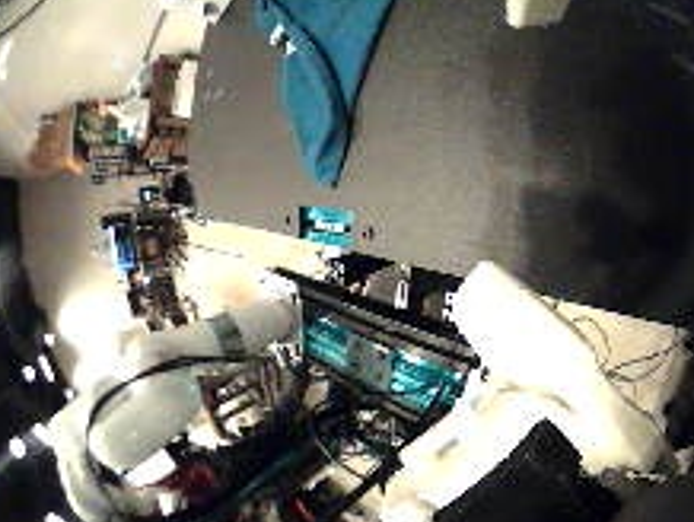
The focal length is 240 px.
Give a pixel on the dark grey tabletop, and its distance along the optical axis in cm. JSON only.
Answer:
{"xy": [526, 132], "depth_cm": 14.1}

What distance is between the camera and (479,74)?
15.1 centimetres

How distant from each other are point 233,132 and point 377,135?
34.5 cm

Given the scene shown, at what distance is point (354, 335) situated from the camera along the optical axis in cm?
40.7

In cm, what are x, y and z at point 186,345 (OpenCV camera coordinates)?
(-25.8, 13.5, 33.6)

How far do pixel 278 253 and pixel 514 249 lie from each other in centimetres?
179.3

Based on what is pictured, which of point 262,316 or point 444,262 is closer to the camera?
point 444,262

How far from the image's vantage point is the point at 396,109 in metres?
0.208

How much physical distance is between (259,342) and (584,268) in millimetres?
483

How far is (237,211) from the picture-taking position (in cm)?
45.7

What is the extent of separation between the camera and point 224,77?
1.394 feet

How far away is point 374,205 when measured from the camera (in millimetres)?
249

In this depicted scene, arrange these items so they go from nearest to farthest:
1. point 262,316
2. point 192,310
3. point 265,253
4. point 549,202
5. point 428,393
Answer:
point 549,202
point 428,393
point 262,316
point 265,253
point 192,310

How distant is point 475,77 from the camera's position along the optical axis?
0.503 ft

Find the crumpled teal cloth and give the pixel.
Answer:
[326, 17]

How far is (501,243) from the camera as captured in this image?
0.573 feet

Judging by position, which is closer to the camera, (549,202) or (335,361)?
(549,202)

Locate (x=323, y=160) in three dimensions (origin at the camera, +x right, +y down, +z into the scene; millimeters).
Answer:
(-28, -114, 263)

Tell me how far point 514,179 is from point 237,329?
0.455 metres
